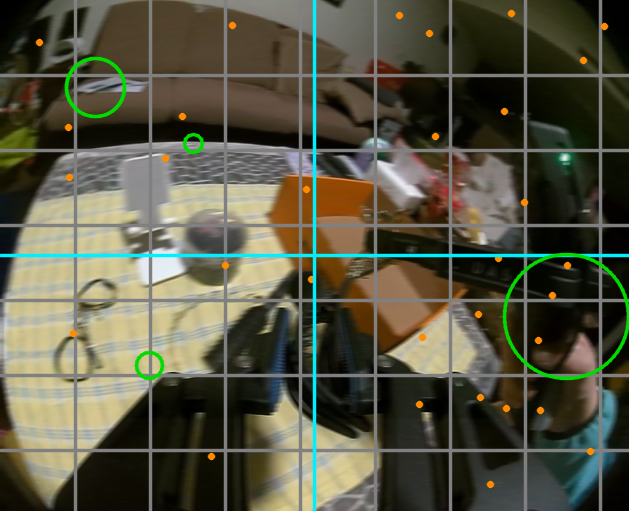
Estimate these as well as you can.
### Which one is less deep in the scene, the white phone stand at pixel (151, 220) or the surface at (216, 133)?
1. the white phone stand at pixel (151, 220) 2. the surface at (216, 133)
1. the white phone stand at pixel (151, 220)

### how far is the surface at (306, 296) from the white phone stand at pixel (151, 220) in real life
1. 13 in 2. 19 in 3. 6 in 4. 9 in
4. 9 in

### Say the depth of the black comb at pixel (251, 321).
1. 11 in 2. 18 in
1. 11 in

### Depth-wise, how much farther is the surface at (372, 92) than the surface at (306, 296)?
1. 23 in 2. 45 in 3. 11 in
2. 45 in

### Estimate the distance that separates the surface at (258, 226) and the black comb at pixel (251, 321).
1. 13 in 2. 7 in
2. 7 in

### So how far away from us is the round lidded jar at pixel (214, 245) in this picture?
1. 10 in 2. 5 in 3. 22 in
1. 10 in

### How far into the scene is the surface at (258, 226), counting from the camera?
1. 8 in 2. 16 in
2. 16 in

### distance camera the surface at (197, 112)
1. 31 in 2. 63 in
1. 31 in

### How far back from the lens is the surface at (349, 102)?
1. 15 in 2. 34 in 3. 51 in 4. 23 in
3. 51 in

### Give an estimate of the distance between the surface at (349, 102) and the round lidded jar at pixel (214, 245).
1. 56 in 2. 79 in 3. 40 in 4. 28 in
1. 56 in

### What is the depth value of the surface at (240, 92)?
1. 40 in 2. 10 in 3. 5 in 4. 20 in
1. 40 in

